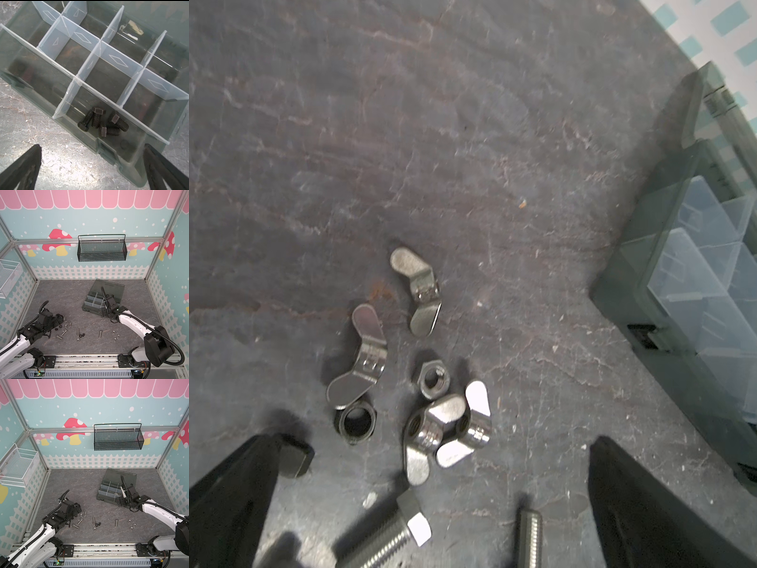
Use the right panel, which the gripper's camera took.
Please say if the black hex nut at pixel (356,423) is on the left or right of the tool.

My answer: left.

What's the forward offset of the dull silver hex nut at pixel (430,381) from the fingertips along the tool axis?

I'd say 0.094m.

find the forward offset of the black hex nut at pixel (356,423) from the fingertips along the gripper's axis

0.063m more.

